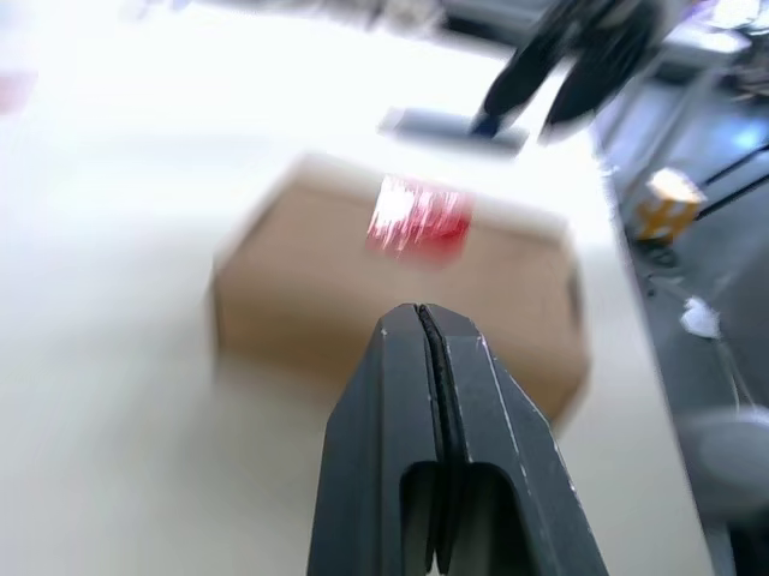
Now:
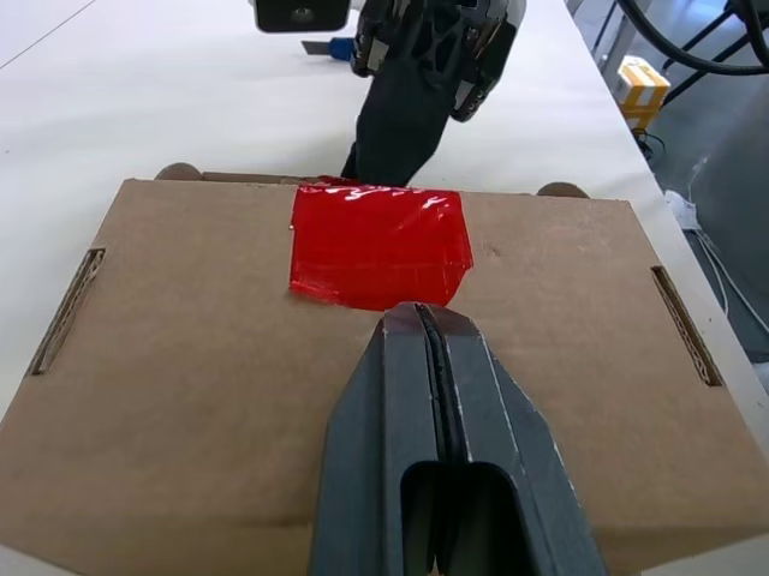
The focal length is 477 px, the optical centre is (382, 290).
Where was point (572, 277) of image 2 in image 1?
[546, 247]
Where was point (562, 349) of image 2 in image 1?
[533, 274]
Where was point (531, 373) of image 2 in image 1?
[514, 279]
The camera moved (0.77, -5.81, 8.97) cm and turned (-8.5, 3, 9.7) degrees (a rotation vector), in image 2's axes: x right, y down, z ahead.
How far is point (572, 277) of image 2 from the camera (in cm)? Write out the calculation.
In image 1: (546, 247)
Lens distortion: small
With the camera's turn undone = (546, 247) rotated by (8.5, -3, -9.7) degrees = (507, 150)
Shift in y = 150 − 277 = -127 px
Pixels from centre = 150 − 290 = -140 px
Depth = (focal length × move down − pixels from centre × move ahead) ÷ shift = (477 × (-5.81) − (-140) × 8.97) ÷ (-127) = (-2771.37 − (-1255.8)) ÷ (-127) = -1515.57 ÷ (-127) = 11.9 cm
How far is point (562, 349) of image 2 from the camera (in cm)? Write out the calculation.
In image 1: (533, 274)
Lens distortion: small
With the camera's turn undone = (533, 274) rotated by (8.5, -3, -9.7) degrees = (498, 180)
Shift in y = 180 − 349 = -169 px
Pixels from centre = 180 − 290 = -110 px
Depth = (focal length × move down − pixels from centre × move ahead) ÷ shift = (477 × (-5.81) − (-110) × 8.97) ÷ (-169) = (-2771.37 − (-986.7)) ÷ (-169) = -1784.67 ÷ (-169) = 10.6 cm
